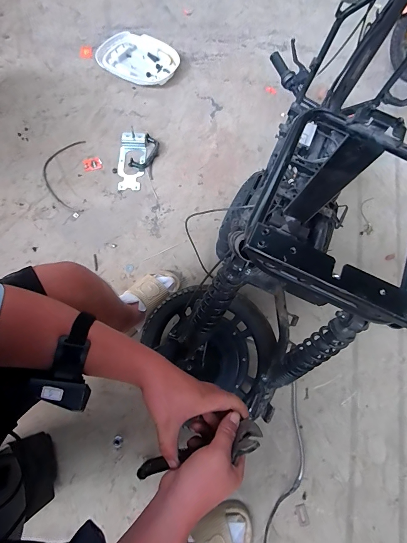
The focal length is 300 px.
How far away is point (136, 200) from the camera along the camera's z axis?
3.622 ft

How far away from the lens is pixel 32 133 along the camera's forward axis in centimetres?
119.7

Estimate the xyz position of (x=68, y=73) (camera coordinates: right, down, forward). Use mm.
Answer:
(-596, -875, 1323)

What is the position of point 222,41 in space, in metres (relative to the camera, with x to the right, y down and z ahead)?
(0.093, -1.098, 1.432)

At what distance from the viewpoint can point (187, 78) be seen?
1343mm

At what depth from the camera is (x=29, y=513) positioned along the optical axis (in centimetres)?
64.5

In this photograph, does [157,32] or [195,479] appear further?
[157,32]

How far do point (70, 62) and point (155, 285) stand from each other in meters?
1.150

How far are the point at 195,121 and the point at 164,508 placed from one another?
1282mm

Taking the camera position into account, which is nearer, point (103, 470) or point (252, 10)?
point (103, 470)

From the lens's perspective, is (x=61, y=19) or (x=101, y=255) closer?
(x=101, y=255)

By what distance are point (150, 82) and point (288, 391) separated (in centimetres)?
134.2

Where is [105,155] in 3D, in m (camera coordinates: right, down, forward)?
(-0.380, -0.450, 1.166)

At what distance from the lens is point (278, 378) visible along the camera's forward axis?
0.602m

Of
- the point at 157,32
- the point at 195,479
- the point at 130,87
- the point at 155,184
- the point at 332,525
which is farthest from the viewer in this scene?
the point at 157,32

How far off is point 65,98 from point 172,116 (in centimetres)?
45.9

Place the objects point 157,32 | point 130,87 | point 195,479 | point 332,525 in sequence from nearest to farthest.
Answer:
point 195,479, point 332,525, point 130,87, point 157,32

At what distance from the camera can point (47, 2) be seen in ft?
4.835

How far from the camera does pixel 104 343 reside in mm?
391

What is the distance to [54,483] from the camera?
77.4cm

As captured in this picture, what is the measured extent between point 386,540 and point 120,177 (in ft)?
4.431

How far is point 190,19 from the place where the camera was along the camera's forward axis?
1486 mm

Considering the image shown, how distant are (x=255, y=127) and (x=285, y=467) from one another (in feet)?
3.967
